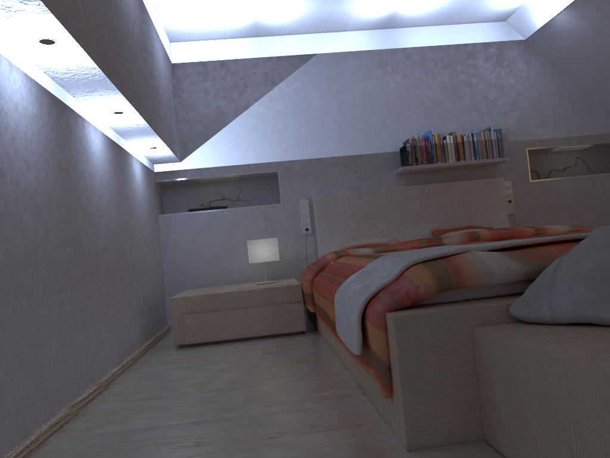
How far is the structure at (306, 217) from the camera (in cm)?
444.9
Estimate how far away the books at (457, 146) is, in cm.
447.5
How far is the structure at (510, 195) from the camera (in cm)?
461.0
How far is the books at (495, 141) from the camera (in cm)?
450.7
